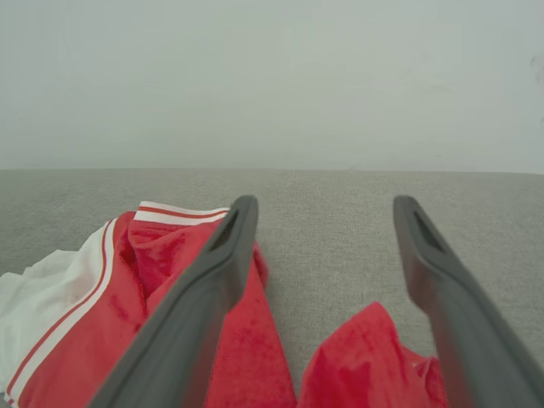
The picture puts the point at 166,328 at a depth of 71 millimeters.
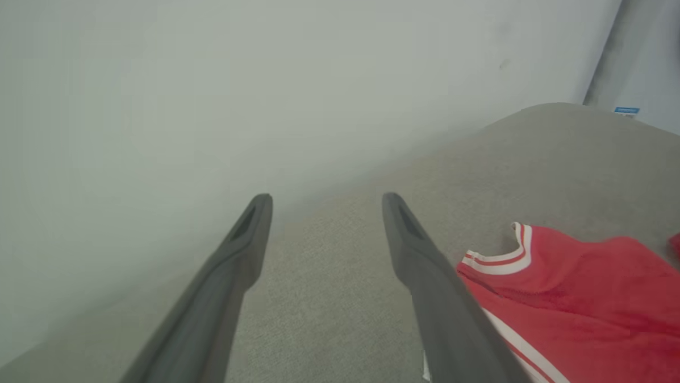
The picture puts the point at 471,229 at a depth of 351 millimeters.
